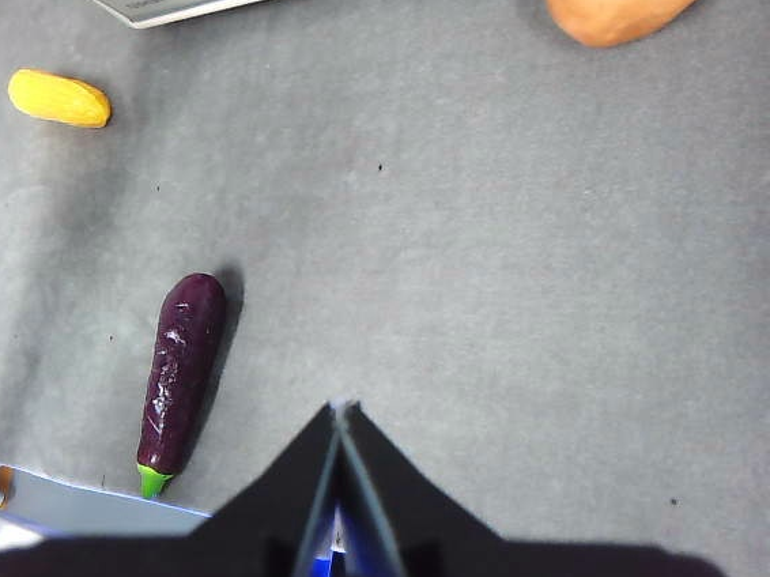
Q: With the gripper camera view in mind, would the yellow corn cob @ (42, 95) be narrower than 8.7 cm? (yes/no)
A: Yes.
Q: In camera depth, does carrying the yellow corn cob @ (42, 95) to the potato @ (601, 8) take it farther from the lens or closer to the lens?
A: Closer.
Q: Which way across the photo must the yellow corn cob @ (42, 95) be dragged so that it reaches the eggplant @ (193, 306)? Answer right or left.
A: Right.
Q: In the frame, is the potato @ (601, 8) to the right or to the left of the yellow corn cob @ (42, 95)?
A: Right.
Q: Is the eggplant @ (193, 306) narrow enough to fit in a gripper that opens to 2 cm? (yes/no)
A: No.
